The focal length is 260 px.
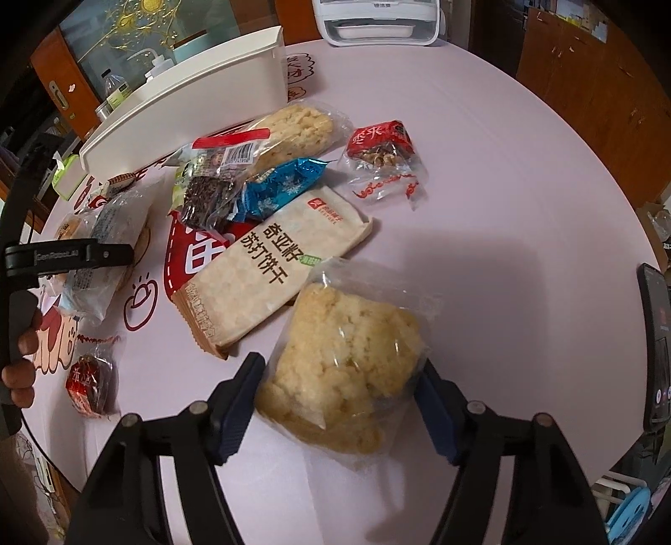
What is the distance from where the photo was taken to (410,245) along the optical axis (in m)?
0.15

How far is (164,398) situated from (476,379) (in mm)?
189

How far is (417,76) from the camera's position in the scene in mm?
256

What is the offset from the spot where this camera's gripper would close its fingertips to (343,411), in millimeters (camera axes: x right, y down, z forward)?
(2, 10, -40)

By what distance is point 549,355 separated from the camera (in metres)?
0.11

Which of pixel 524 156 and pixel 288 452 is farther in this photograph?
pixel 524 156

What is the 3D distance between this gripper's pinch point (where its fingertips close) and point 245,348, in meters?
0.05

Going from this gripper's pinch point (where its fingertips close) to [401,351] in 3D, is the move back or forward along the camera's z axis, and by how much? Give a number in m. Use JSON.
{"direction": "back", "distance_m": 0.032}

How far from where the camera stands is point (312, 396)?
9.0 cm

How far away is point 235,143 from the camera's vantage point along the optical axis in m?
0.16

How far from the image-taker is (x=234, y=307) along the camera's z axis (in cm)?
13.3

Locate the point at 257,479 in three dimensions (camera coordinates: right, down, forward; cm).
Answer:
(-4.3, 10.4, 10.7)

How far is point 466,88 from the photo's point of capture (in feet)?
0.78

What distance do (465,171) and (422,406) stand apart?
176 millimetres

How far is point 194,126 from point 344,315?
0.28 meters

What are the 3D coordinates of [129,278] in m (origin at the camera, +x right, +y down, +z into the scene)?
(-0.183, -0.009, 0.173)

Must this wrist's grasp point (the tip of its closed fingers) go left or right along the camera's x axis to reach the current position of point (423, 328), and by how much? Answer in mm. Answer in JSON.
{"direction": "right", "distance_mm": 36}

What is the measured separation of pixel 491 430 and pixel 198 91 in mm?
334

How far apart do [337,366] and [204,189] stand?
15.1 cm

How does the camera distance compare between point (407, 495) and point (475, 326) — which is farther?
point (475, 326)

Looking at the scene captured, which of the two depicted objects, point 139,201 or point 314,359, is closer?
point 314,359

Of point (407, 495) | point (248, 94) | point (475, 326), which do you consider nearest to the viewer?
point (407, 495)

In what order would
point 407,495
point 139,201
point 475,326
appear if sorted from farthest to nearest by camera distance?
point 139,201 > point 475,326 > point 407,495

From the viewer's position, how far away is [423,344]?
100mm

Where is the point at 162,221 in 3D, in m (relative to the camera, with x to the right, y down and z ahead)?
(-0.161, -0.062, 0.192)

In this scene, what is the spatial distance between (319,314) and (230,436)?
2.34 inches

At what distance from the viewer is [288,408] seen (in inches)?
3.60
